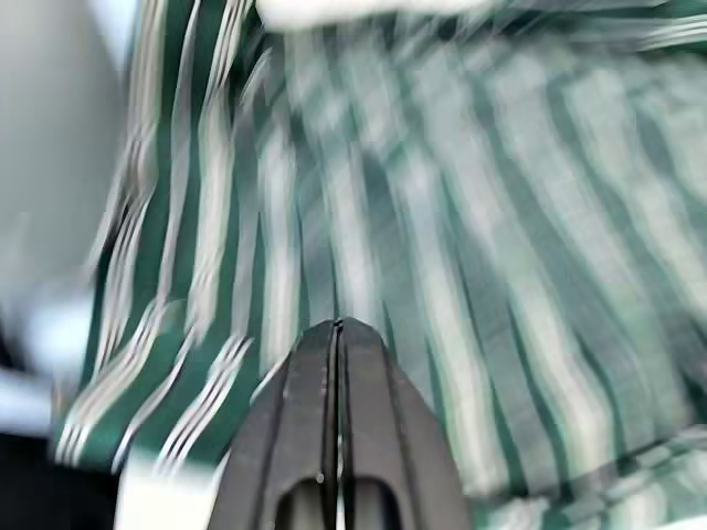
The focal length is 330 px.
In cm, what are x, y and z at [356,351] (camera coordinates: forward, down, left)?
(7.6, 1.4, -0.1)

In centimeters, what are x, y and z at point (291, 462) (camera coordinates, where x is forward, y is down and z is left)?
(5.7, 2.9, 1.0)

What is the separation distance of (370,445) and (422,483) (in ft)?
0.033

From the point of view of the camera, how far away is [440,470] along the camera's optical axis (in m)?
0.057

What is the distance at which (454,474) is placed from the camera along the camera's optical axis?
2.27 inches

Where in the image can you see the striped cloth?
(442, 220)

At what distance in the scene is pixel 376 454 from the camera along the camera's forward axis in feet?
0.189

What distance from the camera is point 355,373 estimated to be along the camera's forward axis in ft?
0.230

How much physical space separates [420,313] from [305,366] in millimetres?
106

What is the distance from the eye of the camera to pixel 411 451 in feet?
0.192

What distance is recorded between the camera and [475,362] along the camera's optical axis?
161 mm

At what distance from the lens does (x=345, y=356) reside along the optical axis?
0.075m

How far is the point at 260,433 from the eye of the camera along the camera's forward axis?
6.1 centimetres
